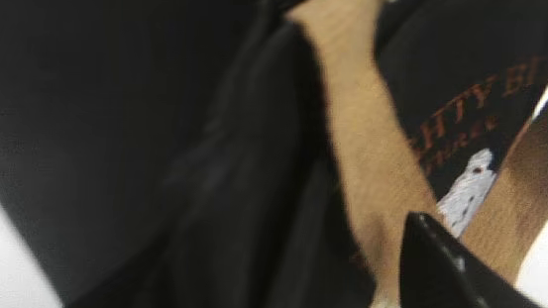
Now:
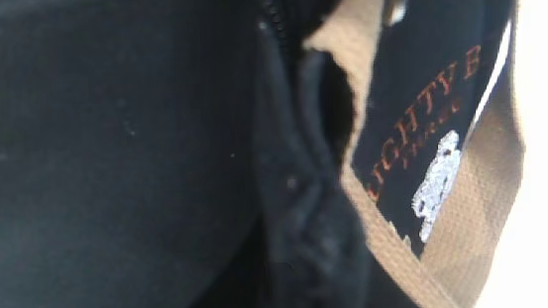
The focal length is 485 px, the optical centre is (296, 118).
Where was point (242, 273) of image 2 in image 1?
on the gripper
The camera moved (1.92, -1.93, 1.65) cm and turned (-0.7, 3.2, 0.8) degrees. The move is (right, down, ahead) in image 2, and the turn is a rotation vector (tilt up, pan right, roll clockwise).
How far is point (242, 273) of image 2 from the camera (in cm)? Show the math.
In image 1: it moves with the camera, so can't triangulate
Depth ~ 8.7 cm
